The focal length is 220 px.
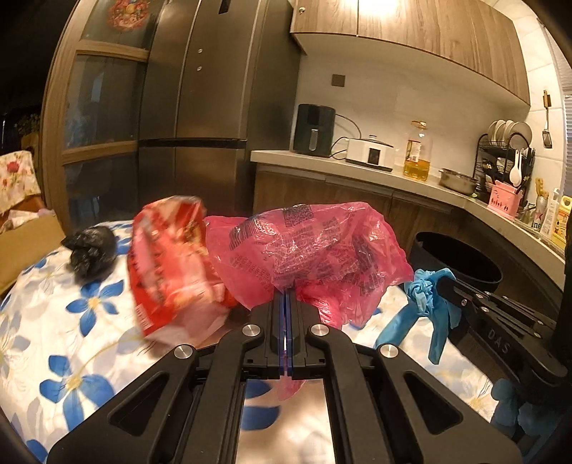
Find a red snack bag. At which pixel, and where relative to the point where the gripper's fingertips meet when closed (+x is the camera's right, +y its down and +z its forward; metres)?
[167, 264], offset (-0.107, -0.007, 0.051)

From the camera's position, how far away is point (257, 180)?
1.006 m

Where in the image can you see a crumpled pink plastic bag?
[315, 250]

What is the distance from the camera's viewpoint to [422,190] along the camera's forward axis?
76.9cm

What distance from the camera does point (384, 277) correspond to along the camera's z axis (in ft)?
0.411

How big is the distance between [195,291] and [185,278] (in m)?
0.016

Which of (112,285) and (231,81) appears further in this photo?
(231,81)

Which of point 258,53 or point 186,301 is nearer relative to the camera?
point 186,301

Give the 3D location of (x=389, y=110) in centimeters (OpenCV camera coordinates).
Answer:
(67.6, -80.0, 115.0)

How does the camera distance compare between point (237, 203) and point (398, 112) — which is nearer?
point (237, 203)

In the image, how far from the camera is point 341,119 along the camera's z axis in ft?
4.140

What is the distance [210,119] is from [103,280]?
31.84 inches

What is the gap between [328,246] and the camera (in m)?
0.119

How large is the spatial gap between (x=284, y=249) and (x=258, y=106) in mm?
981

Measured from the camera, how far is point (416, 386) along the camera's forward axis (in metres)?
0.049

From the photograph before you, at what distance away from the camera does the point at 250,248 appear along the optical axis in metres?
0.120

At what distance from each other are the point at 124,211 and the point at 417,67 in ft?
6.862

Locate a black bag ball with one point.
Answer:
(91, 250)

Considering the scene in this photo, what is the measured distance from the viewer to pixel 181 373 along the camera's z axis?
55 millimetres

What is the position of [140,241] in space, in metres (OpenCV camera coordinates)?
(-0.145, 0.007, 0.189)
